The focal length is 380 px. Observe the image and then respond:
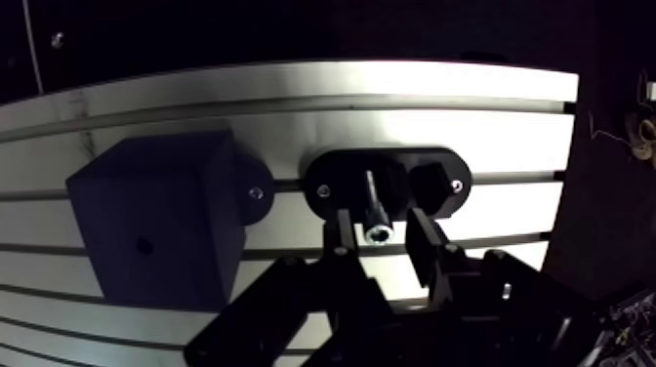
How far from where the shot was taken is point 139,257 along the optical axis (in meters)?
0.170

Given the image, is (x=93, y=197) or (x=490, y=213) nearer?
(x=93, y=197)

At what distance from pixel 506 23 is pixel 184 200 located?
1283 mm

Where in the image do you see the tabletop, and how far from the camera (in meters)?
[487, 142], 0.219 meters

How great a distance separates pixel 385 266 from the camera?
255mm

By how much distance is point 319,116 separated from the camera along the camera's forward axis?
21.3 cm

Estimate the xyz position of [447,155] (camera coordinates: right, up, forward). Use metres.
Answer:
(0.080, 0.019, 0.214)

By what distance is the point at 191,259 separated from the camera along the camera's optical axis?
170 millimetres

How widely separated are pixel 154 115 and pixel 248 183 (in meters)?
0.074

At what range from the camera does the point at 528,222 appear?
0.241m

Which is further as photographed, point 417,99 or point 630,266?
point 630,266

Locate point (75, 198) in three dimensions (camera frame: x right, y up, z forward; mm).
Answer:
(-117, -6, 157)

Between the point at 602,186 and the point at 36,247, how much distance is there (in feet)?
5.956

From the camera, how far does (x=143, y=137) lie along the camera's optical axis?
21.6 cm

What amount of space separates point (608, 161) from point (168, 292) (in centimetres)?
171.2

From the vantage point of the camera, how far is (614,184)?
4.184 ft

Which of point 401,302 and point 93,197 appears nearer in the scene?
point 93,197

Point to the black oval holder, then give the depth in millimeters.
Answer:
[330,178], 218 millimeters

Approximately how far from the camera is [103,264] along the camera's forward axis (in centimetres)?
17.2
